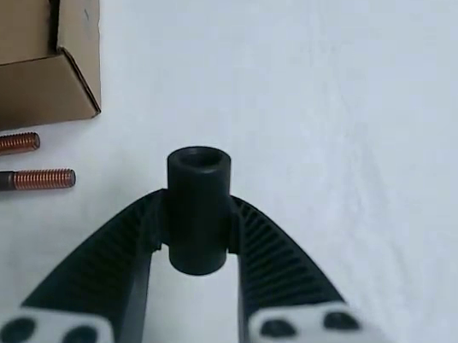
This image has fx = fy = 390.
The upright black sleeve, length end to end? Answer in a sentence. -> End to end, the upright black sleeve spans about 41 millimeters.
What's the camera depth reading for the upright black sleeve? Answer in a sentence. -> The depth at the upright black sleeve is 114 millimeters.
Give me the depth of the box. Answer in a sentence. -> The distance from the camera to the box is 230 millimeters.
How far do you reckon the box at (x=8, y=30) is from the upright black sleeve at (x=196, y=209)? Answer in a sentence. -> The distance separating the box and the upright black sleeve is roughly 185 millimeters.
